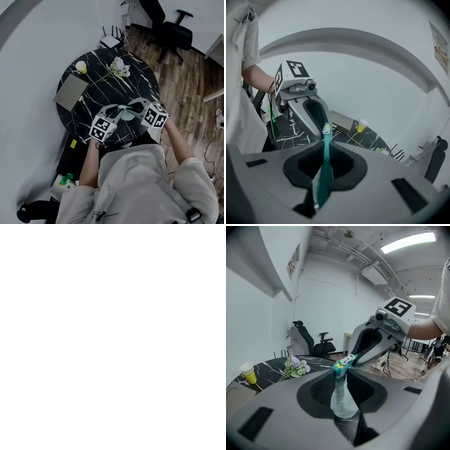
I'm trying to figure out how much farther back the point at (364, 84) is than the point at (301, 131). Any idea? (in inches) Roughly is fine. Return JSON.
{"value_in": 8}

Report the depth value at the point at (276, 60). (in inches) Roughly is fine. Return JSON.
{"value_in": 21}

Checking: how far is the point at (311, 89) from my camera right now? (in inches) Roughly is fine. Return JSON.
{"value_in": 6}

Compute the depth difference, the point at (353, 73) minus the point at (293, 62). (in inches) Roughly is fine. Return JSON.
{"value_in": 17}

